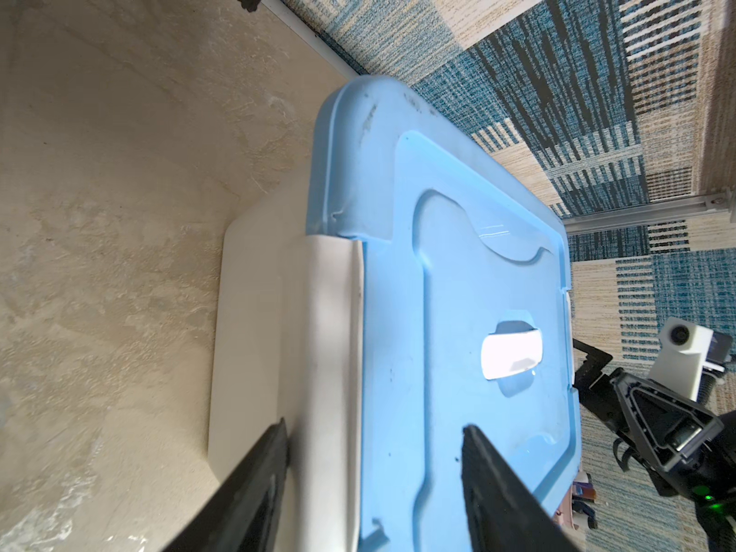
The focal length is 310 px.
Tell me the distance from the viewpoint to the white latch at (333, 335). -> ~9.9 centimetres
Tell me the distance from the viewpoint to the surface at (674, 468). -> ~31.6 centimetres
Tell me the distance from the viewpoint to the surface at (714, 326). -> ~56.7 centimetres
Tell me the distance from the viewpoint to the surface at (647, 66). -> ~36.2 centimetres
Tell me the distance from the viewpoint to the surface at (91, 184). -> ~19.8 centimetres
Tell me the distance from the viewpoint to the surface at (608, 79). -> ~38.5 centimetres
